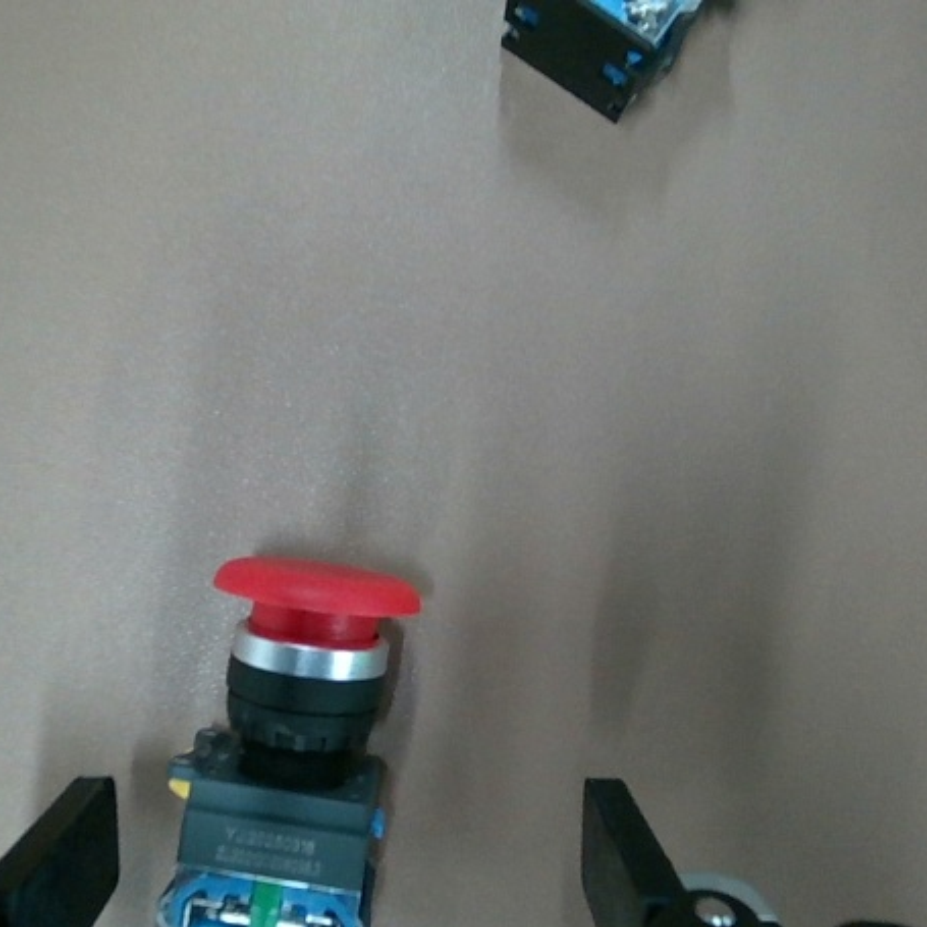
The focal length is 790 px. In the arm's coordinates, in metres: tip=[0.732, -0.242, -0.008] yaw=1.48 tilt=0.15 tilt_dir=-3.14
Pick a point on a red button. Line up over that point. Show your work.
Red button: pixel (304, 714)
Where the gripper would land: (352, 796)
Offset right in the image ≈ -0.007 m
Offset up in the image ≈ 0.021 m
Image right, in the arm's axes = (cos(yaw), sin(yaw)) = (cos(1.48), sin(1.48)) = (0.091, 0.996)
Image up, in the arm's axes = (-sin(yaw), cos(yaw)) = (-0.996, 0.091)
Move = offset right * image right + offset up * image up = -0.007 * (0.091, 0.996) + 0.021 * (-0.996, 0.091) = (-0.022, -0.005) m
Goal = tip + move = (0.732, -0.242) + (-0.022, -0.005) = (0.710, -0.247) m
Length of the move = sqrt((-0.022)^2 + (-0.005)^2) = 0.023 m
Lined up to begin with (within 0.02 m)? 0.023 >= 0.02, so no
